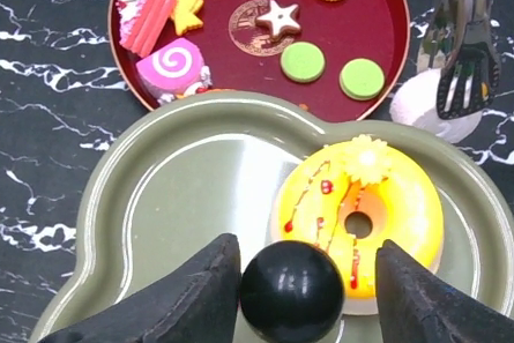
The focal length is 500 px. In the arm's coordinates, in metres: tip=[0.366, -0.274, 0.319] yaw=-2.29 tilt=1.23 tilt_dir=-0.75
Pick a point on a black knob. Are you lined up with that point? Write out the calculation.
Black knob: pixel (292, 293)
Where the gripper would land if lowered vertically: (305, 245)
Gap right in the image ≈ -0.005 m
Gap up in the image ≈ -0.017 m
Image right, in the arm's axes = (cos(yaw), sin(yaw)) = (cos(-2.29), sin(-2.29)) = (-0.659, -0.752)
Image up, in the arm's axes = (-sin(yaw), cos(yaw)) = (0.752, -0.659)
Move = gap right × image right + gap up × image up = -0.005 × (-0.659, -0.752) + (-0.017) × (0.752, -0.659) = (-0.009, 0.015) m
New position = tip + move = (0.366, -0.274) + (-0.009, 0.015) = (0.357, -0.259) m
Distance to move = √((-0.009)² + 0.015²) = 0.017 m
Lined up (within 0.02 m)? 0.017 < 0.02, so yes
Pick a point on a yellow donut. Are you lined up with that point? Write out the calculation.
Yellow donut: pixel (357, 184)
Where the gripper would land if lowered vertically: (305, 245)
Gap right in the image ≈ 0.023 m
Gap up in the image ≈ 0.032 m
Image right, in the arm's axes = (cos(yaw), sin(yaw)) = (cos(-2.29), sin(-2.29)) = (-0.659, -0.752)
Image up, in the arm's axes = (-sin(yaw), cos(yaw)) = (0.752, -0.659)
Move = gap right × image right + gap up × image up = 0.023 × (-0.659, -0.752) + 0.032 × (0.752, -0.659) = (0.009, -0.038) m
New position = tip + move = (0.366, -0.274) + (0.009, -0.038) = (0.375, -0.312) m
Distance to move = √(0.009² + (-0.038)²) = 0.039 m
Lined up (within 0.02 m)? 0.039 ≥ 0.02, so no
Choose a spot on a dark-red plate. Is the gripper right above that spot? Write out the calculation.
Dark-red plate: pixel (357, 28)
Where the gripper would land if lowered vertically: (305, 245)
Gap right in the image ≈ 0.080 m
Gap up in the image ≈ 0.308 m
Image right, in the arm's axes = (cos(yaw), sin(yaw)) = (cos(-2.29), sin(-2.29)) = (-0.659, -0.752)
Image up, in the arm's axes = (-sin(yaw), cos(yaw)) = (0.752, -0.659)
Move = gap right × image right + gap up × image up = 0.080 × (-0.659, -0.752) + 0.308 × (0.752, -0.659) = (0.179, -0.263) m
New position = tip + move = (0.366, -0.274) + (0.179, -0.263) = (0.545, -0.537) m
Distance to move = √(0.179² + (-0.263)²) = 0.318 m
Lined up (within 0.02 m)? 0.318 ≥ 0.02, so no
